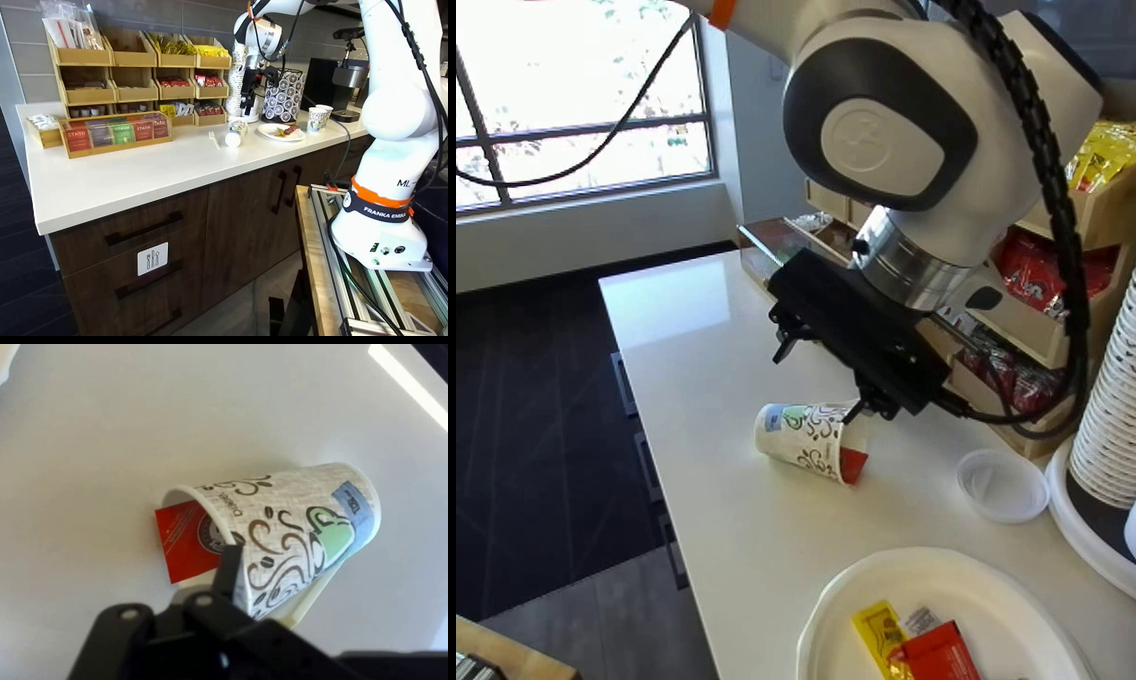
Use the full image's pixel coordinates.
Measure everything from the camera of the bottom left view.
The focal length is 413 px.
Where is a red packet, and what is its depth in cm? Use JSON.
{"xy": [187, 542], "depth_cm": 25.0}
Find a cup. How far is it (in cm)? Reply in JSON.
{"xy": [296, 530], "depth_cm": 21.1}
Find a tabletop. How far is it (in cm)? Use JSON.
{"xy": [109, 416], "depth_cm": 21.9}
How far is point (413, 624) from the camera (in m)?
0.405
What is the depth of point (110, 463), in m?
0.225
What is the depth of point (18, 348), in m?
0.192
